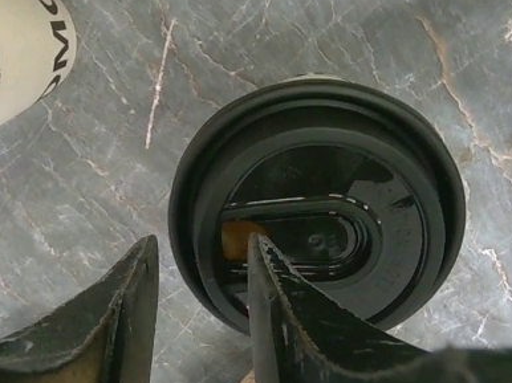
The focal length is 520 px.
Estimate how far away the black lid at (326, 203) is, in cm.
14.9
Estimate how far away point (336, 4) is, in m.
0.24
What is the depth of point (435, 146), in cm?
14.3
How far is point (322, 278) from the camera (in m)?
0.15
